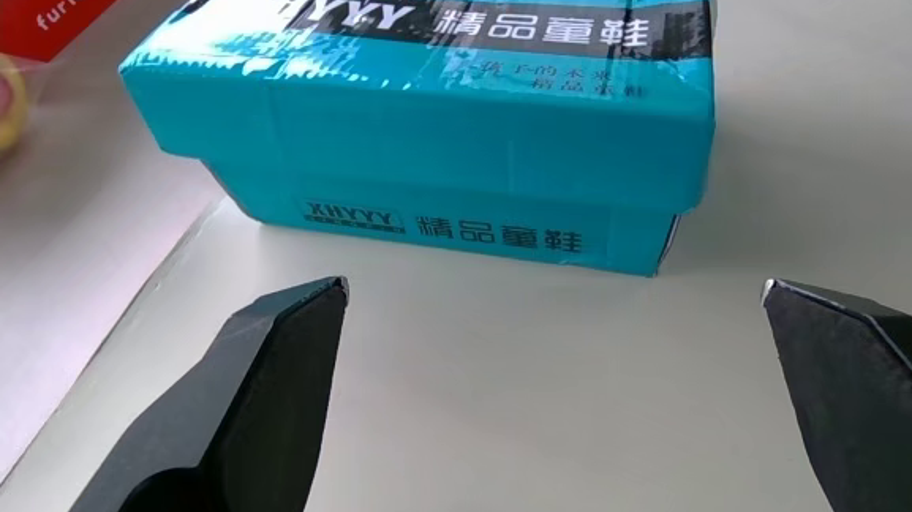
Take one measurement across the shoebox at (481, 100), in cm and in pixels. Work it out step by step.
True size ≈ 20.7 cm
Opposite edges: (121, 81), (715, 113)
Apparent size = √((715 - 121)² + (113 - 81)²) = 595 px
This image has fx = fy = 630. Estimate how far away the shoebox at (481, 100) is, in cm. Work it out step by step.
Depth = focal length × true size / apparent size = 630 × 20.7 / 595 = 21.9 cm
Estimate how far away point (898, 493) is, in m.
0.070
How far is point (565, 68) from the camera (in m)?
0.203
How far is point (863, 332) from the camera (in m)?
0.078
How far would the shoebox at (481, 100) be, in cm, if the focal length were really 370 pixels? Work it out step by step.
Depth = focal length × true size / apparent size = 370 × 20.7 / 595 = 12.9 cm
